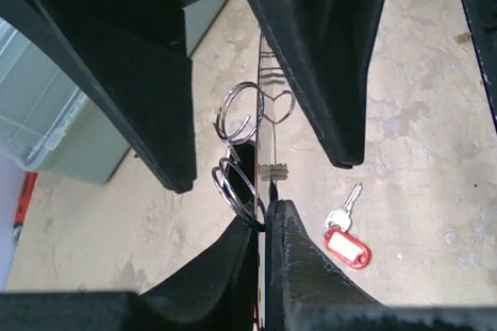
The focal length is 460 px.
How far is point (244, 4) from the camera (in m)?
0.653
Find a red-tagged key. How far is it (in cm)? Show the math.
Pixel: (351, 251)
Edges: (325, 233), (369, 263)
Apparent size = √((369 - 325)² + (263 - 233)²) = 53 px
True size ≈ 4.9 cm
Depth = focal length · true size / apparent size = 460 · 4.9 / 53 = 42.5 cm
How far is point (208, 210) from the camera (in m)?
0.521
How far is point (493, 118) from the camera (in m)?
0.389
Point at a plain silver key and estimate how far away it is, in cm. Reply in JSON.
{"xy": [338, 217], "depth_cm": 42.9}
